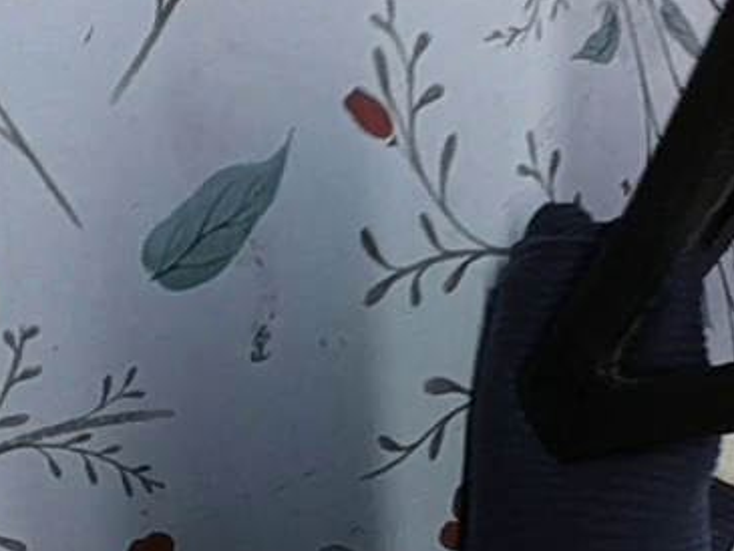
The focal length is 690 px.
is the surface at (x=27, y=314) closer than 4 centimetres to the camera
No.

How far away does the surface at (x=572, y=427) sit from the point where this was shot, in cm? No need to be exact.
10 centimetres.

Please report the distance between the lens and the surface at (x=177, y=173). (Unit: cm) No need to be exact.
10 centimetres.

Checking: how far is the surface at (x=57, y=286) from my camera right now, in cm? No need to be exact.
9 centimetres.

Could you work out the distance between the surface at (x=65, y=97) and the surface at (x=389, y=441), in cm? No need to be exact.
8 centimetres.

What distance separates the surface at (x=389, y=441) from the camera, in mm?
114 millimetres.

